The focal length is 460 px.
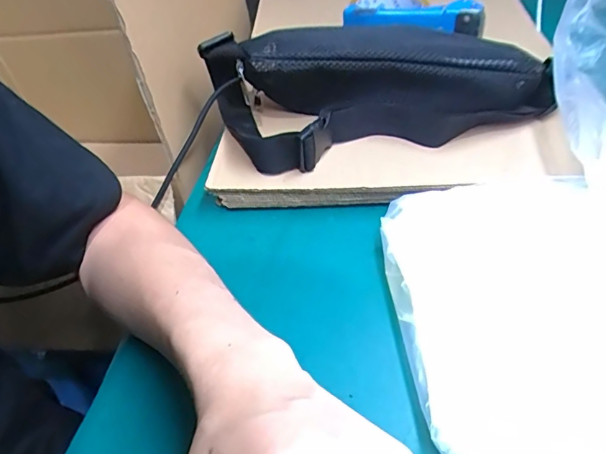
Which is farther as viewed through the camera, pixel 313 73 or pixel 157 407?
pixel 313 73

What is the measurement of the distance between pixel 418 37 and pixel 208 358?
370 mm

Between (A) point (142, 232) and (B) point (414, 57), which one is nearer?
(A) point (142, 232)

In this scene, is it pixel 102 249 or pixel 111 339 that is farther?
pixel 111 339

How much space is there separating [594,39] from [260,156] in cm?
33.9

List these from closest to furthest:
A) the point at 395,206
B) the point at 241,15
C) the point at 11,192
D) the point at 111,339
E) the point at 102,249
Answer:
the point at 11,192 < the point at 102,249 < the point at 395,206 < the point at 111,339 < the point at 241,15

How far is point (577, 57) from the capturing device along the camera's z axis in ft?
1.439

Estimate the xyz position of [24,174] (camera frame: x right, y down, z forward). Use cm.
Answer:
(-17.2, -3.3, 28.8)

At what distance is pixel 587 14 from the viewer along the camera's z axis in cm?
44.5

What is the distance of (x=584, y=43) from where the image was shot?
447 mm

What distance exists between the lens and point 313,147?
41.3cm

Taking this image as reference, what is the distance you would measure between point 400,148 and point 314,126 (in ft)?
0.322

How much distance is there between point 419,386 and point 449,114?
255 mm

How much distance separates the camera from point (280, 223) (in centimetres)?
42.0

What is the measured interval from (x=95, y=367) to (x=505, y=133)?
66.7 cm

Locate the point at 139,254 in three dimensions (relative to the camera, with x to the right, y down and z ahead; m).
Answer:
(-0.106, 0.018, 0.303)

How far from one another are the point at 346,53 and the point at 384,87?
48 mm

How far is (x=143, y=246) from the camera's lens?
308mm

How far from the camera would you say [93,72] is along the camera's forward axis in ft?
2.767

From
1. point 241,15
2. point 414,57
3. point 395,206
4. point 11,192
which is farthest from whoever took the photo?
point 241,15

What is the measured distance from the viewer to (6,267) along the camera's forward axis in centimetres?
31.0

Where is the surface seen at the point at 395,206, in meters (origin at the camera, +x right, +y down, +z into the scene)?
(0.074, -0.016, 0.371)

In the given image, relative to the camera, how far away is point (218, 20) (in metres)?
0.752
